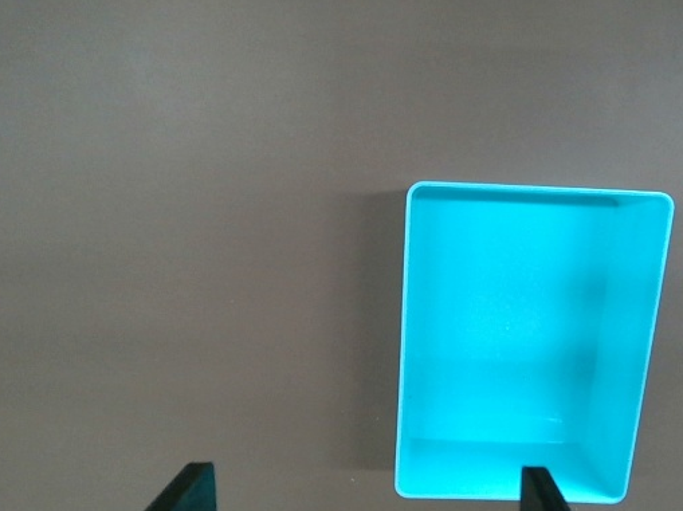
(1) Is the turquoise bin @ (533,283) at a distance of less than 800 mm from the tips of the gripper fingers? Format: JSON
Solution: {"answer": true}
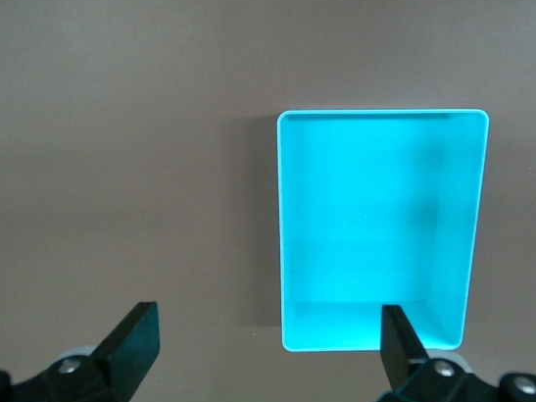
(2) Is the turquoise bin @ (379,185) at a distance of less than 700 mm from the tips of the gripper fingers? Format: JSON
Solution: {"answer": true}
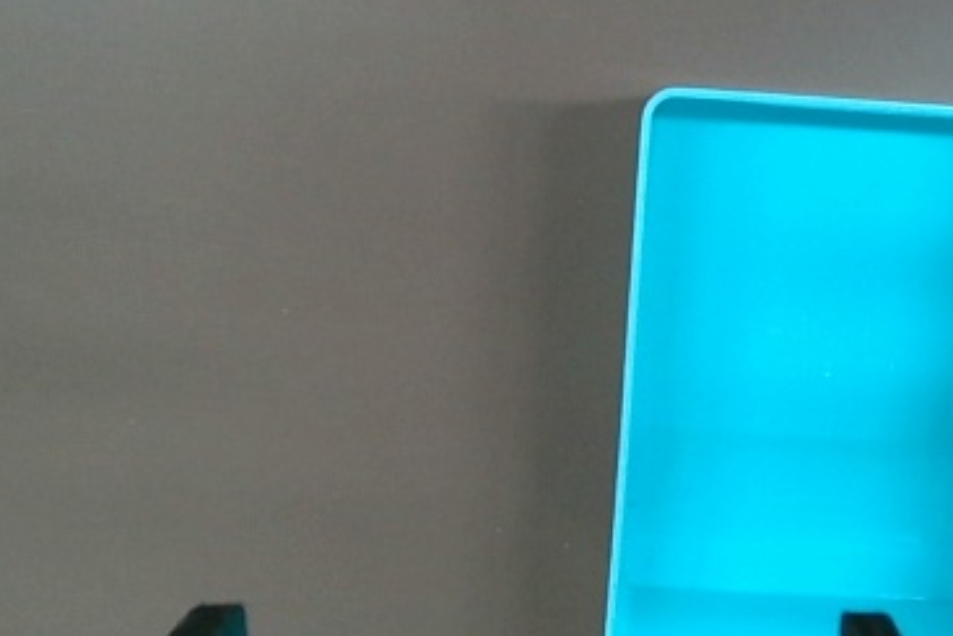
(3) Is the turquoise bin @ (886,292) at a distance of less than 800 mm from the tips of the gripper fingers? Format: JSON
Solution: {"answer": true}
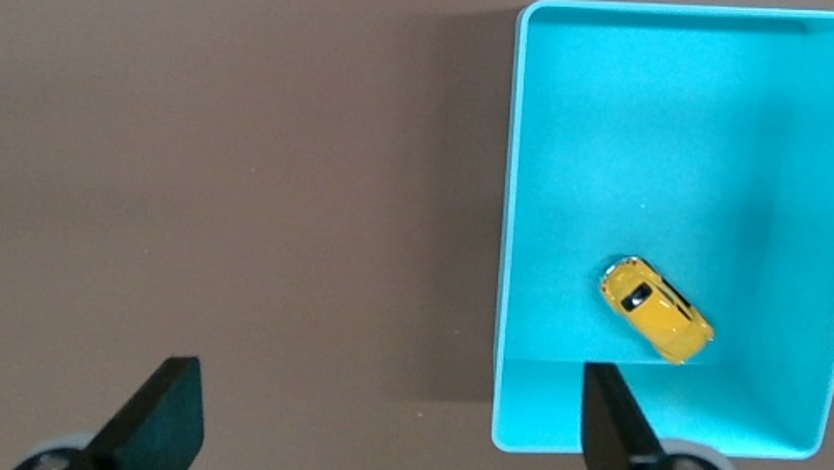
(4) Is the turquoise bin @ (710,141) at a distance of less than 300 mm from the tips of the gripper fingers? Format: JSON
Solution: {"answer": false}
